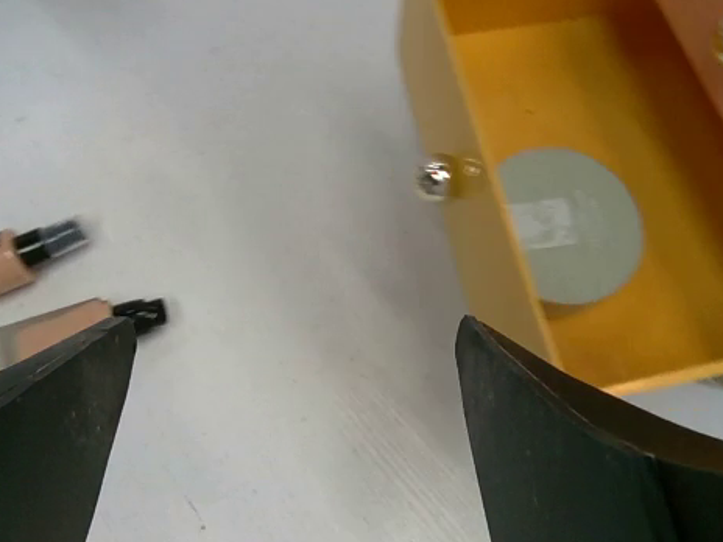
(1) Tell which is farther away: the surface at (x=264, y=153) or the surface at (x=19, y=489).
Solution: surface at (x=264, y=153)
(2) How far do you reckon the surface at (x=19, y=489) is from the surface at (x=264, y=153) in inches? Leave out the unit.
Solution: 14.0
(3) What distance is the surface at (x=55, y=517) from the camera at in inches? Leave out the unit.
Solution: 4.1
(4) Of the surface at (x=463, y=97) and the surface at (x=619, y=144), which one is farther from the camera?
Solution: surface at (x=619, y=144)
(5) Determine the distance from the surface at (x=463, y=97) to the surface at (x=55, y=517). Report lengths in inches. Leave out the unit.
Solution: 8.1
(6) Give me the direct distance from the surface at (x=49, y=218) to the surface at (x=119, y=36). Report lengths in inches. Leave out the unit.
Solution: 6.2
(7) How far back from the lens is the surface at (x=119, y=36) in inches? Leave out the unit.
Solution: 18.0
